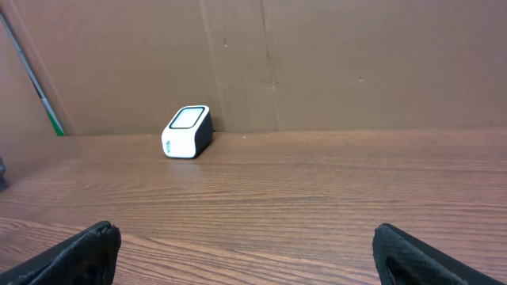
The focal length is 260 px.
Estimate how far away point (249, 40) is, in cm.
58.5
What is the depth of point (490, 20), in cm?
44.4
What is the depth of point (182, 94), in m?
0.709
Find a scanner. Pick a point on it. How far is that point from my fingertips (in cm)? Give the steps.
Where the fingertips would meet: pixel (250, 235), depth ≈ 9.5 cm
Scanner: pixel (188, 131), depth ≈ 57.4 cm
Forward = object depth - fingertip depth = 57.4 - 9.5 = 47.9 cm
Right of the fingertips ≈ -14.0 cm
Down from the fingertips ≈ -5.6 cm
Straight-line distance = √(forward² + right² + down²) = √(47.9² + (-14.0)² + (-5.6)²) = 50.2 cm
